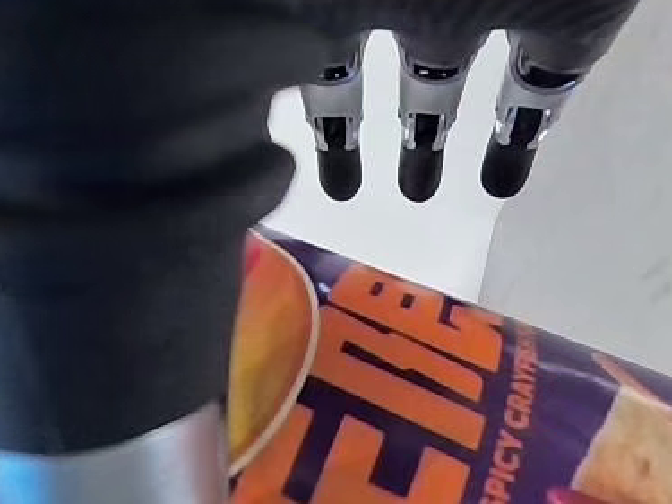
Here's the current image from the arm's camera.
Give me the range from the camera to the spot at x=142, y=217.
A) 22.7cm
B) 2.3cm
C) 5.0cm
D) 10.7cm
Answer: C)
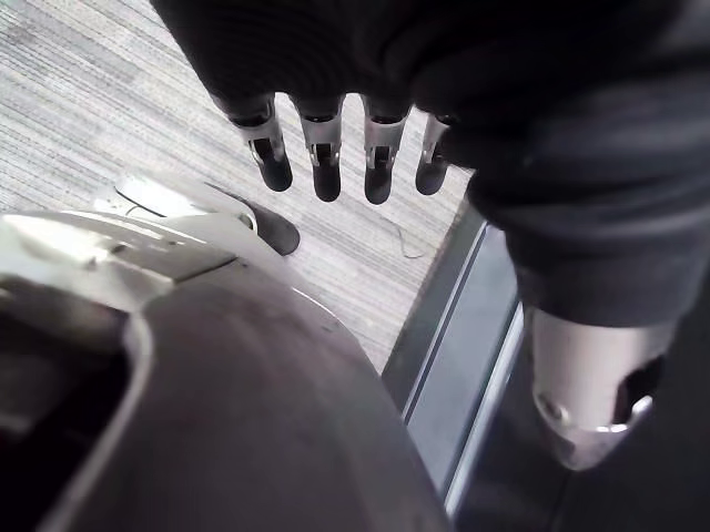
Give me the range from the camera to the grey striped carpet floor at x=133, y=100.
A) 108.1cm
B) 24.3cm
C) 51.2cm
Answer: C)
